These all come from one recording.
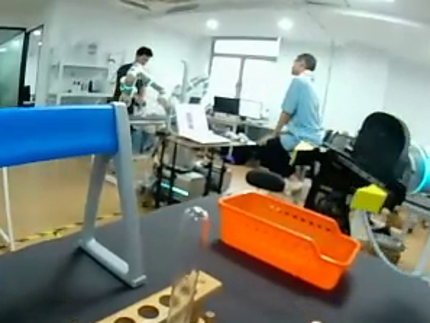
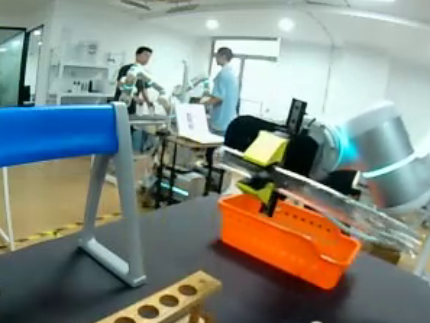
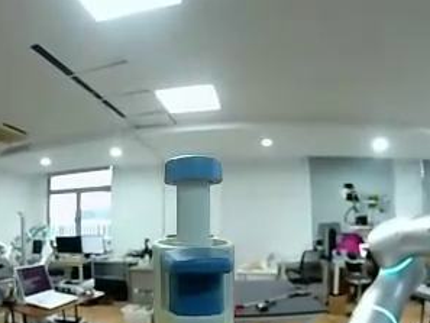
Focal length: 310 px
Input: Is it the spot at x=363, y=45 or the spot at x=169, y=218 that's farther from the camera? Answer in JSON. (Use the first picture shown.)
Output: {"value": "spot at x=363, y=45"}
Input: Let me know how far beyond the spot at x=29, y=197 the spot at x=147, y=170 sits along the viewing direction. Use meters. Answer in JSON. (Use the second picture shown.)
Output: {"value_m": 1.47}
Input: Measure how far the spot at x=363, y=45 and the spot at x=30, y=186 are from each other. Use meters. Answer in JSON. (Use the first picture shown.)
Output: {"value_m": 5.21}
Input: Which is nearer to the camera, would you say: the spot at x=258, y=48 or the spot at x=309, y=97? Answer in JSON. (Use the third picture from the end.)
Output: {"value": "spot at x=309, y=97"}
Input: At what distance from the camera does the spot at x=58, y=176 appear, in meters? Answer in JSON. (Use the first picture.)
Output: {"value_m": 3.37}
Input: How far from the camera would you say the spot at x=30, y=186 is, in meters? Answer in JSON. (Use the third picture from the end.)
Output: {"value_m": 2.90}
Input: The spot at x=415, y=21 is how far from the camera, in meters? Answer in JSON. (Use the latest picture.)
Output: {"value_m": 1.76}
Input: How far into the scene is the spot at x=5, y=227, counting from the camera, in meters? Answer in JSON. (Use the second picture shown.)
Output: {"value_m": 1.97}
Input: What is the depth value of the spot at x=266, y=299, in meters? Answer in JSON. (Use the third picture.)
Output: {"value_m": 1.93}
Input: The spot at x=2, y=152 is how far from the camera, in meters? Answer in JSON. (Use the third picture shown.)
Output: {"value_m": 4.06}
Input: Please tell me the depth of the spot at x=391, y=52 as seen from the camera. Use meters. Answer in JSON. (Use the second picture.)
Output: {"value_m": 4.28}
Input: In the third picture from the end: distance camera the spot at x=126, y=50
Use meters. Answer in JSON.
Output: {"value_m": 5.07}
